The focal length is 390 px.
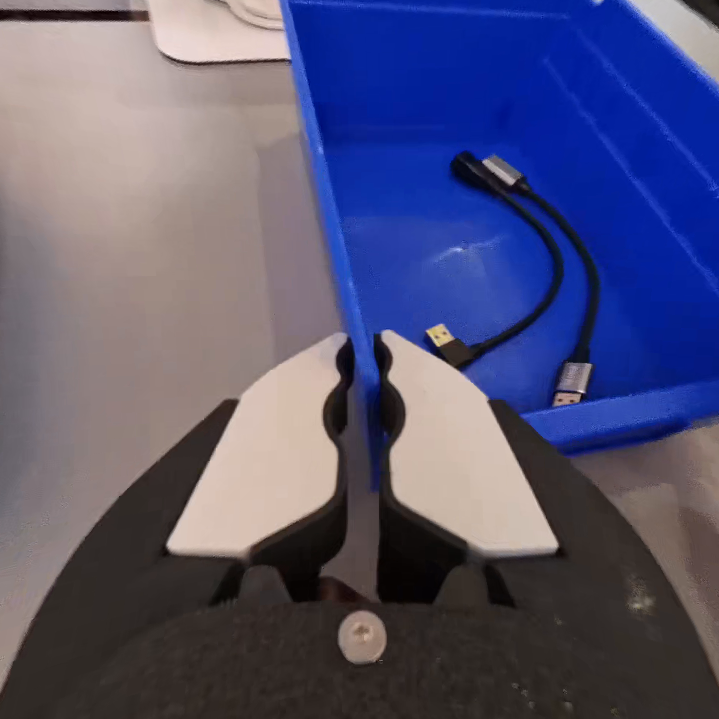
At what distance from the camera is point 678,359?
0.223m

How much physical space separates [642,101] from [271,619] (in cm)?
31.7

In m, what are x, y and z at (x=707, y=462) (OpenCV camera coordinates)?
(0.189, 0.056, 0.208)

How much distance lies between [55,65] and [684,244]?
1.518ft

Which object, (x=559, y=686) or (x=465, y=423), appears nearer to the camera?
(x=559, y=686)

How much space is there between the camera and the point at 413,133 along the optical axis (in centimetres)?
31.9

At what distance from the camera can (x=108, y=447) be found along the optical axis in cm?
18.4

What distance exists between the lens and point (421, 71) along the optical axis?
0.943ft

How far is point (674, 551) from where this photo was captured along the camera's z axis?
18.4 centimetres

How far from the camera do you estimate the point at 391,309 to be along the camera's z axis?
236 millimetres

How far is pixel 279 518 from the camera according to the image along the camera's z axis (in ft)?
0.221

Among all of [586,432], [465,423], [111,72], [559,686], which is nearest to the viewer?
[559,686]

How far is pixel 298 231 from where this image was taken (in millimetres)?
260

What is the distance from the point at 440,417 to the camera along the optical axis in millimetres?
89

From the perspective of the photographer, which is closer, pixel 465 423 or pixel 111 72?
pixel 465 423

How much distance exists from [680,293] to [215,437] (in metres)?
0.259

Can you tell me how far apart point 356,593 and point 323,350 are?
113 millimetres

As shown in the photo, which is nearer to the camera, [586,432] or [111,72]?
[586,432]

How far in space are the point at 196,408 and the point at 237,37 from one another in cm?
35.6

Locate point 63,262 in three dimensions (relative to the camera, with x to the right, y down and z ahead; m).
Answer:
(-0.170, -0.056, 0.230)

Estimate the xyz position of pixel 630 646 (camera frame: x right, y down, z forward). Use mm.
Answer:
(36, 38, 50)

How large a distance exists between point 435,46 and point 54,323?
300 mm

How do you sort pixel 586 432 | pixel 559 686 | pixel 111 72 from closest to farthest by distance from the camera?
pixel 559 686 → pixel 586 432 → pixel 111 72
